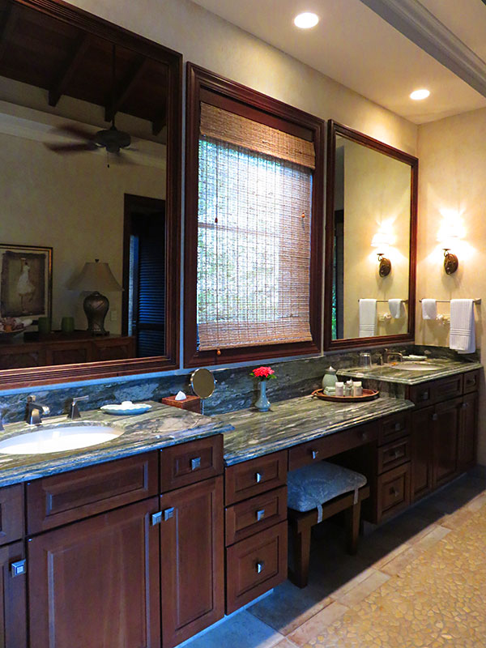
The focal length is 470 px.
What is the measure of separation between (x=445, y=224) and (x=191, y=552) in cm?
329

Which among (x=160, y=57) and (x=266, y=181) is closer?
(x=160, y=57)

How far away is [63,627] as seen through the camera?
144 centimetres

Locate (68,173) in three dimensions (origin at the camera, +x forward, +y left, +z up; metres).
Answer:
(1.96, 0.72, 0.62)

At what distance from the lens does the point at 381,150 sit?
364cm

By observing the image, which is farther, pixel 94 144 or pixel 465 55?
pixel 465 55

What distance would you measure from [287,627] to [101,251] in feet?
5.92

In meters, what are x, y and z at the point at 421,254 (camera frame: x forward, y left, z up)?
(4.06, -1.53, 0.59)

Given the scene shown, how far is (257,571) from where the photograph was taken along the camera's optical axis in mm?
2018

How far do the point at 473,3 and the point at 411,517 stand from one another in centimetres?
295

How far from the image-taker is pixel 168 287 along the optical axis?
2.32 m

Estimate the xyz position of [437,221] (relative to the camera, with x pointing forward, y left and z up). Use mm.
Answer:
(3955, -1629, 857)

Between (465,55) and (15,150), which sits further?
(465,55)

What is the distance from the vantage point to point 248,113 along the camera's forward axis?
8.64 feet

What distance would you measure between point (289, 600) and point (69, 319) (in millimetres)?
1624

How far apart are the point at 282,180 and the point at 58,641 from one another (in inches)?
95.9

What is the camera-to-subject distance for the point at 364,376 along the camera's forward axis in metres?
3.12

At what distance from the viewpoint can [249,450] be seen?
1982 millimetres

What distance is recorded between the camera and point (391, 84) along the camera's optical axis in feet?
10.7

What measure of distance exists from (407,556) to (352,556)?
300 millimetres

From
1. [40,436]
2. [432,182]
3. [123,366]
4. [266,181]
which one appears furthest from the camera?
[432,182]

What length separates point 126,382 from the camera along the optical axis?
86.2 inches

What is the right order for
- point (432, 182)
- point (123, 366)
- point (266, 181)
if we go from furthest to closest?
1. point (432, 182)
2. point (266, 181)
3. point (123, 366)
